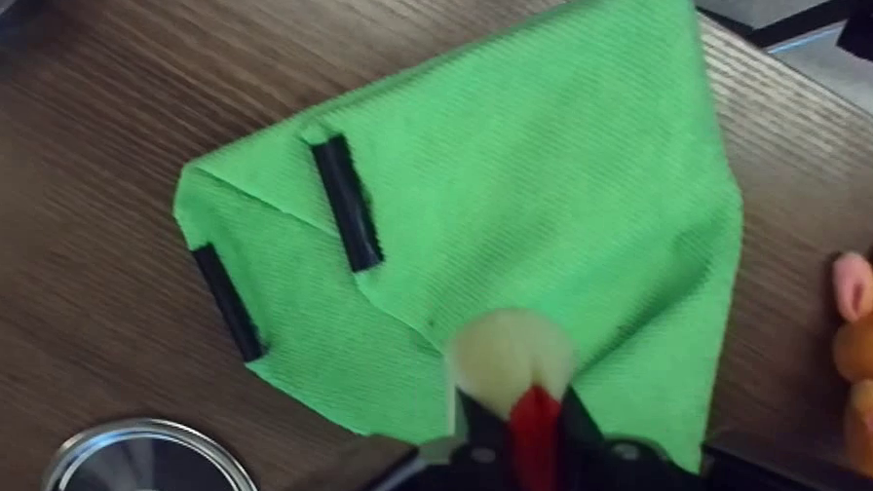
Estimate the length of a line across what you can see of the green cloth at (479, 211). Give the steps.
Actual span ~ 21.1 cm
Opposite edges: (179, 183), (739, 236)
Apparent span = sqrt((739 - 179)**2 + (236 - 183)**2) = 563 px
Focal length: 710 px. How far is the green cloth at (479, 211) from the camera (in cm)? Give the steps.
Distance from the camera = focal length * actual span / apparent span = 710 * 21.1 / 563 = 26.6 cm
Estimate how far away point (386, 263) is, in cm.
27.4
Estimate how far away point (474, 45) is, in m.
0.25
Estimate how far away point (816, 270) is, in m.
0.28
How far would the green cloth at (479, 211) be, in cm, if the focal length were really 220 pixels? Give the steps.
Distance from the camera = focal length * actual span / apparent span = 220 * 21.1 / 563 = 8.2 cm
